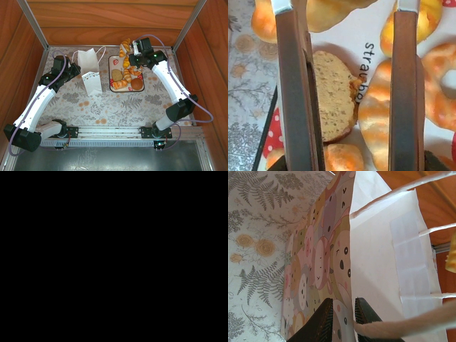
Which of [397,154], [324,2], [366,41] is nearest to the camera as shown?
[397,154]

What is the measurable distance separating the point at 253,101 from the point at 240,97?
1.8cm

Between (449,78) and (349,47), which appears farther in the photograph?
(349,47)

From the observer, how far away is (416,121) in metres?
0.08

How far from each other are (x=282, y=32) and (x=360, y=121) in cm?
25.9

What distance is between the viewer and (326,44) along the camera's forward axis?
1.279 ft

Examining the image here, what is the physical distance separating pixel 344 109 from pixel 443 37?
6.24 inches

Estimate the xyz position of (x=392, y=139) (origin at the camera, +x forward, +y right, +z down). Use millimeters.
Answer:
(80, 14, 15)

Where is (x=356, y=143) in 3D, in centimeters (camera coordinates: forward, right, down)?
(35.9, 1.8, 7.0)

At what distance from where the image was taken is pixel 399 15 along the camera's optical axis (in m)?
0.09

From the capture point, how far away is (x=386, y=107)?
12.92 inches

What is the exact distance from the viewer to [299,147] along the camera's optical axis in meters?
0.08

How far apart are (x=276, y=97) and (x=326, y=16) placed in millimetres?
257

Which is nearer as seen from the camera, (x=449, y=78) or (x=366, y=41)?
(x=449, y=78)

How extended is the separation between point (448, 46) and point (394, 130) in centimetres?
29.0

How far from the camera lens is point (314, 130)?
0.08 metres

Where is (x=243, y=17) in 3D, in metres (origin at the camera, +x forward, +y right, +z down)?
(0.418, -0.142, -0.098)

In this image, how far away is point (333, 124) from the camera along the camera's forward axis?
13.65 inches

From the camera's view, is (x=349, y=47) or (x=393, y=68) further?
(x=349, y=47)

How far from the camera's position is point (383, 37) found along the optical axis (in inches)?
14.12

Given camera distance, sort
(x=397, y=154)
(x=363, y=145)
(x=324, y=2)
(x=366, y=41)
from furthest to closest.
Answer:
(x=366, y=41)
(x=363, y=145)
(x=324, y=2)
(x=397, y=154)

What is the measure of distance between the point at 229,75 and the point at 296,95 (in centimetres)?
35.0

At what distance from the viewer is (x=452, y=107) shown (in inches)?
12.90
